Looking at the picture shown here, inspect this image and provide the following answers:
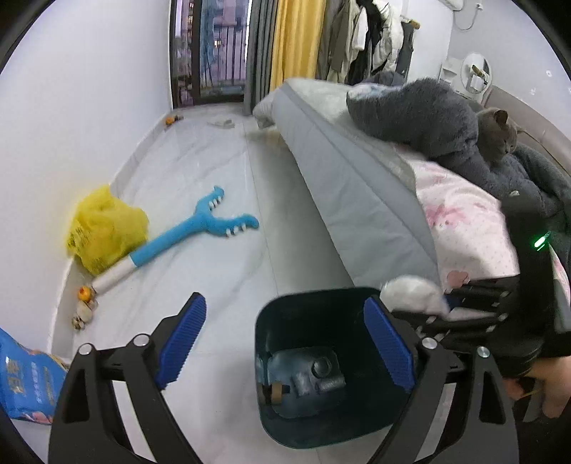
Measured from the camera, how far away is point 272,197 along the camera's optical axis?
35.98 inches

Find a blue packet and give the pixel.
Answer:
[25, 382]

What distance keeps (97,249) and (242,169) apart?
0.763 metres

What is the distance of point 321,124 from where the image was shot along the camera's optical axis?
565mm

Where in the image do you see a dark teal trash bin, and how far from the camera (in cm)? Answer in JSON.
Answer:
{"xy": [266, 323], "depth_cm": 31.6}

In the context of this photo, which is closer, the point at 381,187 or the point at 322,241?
the point at 381,187

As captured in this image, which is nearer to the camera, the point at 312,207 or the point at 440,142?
the point at 440,142

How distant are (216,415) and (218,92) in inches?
95.07

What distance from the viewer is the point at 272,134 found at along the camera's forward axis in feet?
4.576

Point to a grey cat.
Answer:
[496,132]

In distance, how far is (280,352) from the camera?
489 mm

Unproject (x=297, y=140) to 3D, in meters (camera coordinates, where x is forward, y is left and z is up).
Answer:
(0.726, -0.046, 0.343)

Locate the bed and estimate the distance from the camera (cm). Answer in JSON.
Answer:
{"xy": [364, 200], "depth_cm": 38.2}

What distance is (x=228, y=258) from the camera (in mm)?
686

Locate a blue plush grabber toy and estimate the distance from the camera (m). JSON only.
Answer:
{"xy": [193, 232], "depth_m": 0.742}

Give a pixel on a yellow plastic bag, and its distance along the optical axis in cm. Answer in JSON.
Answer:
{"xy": [104, 232], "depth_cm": 52.1}

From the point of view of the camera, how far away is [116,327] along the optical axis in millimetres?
466

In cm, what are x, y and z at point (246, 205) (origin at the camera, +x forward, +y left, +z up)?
(86.9, 15.2, 12.6)

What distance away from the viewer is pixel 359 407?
0.342 m

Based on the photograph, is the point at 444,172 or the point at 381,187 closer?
the point at 444,172

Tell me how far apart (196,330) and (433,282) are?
10.91 inches

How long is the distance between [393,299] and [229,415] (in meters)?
0.471

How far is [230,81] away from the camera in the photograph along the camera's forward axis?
5.816 ft
